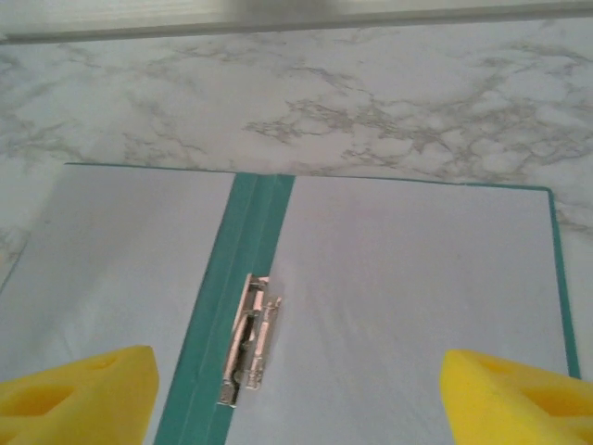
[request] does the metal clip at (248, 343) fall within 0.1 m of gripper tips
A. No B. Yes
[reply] A. No
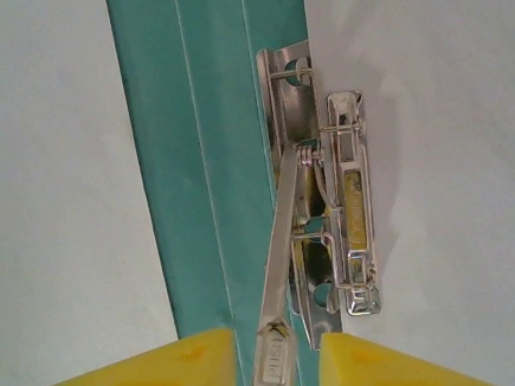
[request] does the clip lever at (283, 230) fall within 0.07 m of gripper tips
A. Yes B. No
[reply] A. Yes
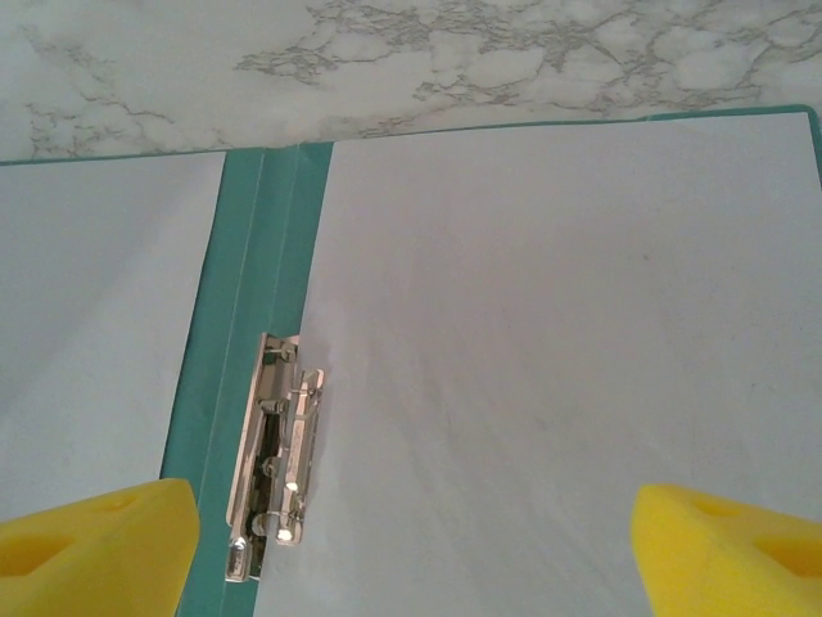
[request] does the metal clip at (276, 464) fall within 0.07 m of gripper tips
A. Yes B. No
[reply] B. No
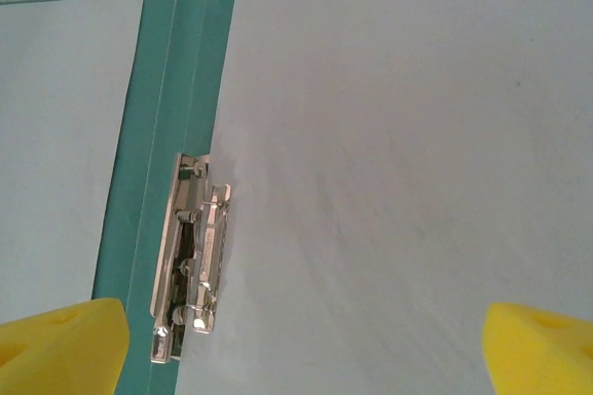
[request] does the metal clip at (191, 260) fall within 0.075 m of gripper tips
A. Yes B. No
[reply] B. No
